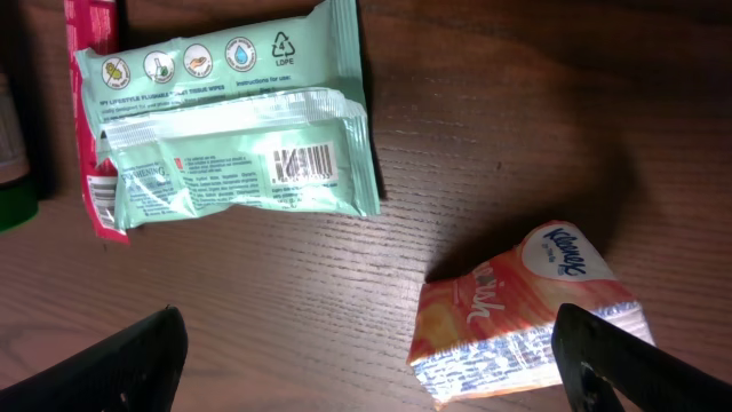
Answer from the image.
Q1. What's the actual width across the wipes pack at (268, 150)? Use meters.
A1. 0.044 m

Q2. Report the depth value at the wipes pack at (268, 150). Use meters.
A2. 0.153 m

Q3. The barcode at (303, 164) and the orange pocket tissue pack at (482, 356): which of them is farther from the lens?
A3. the barcode

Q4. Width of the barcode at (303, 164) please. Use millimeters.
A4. 15 mm

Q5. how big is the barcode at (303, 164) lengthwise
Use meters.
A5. 0.028 m

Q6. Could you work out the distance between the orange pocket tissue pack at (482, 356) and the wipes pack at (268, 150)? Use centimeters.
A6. 11.0 cm

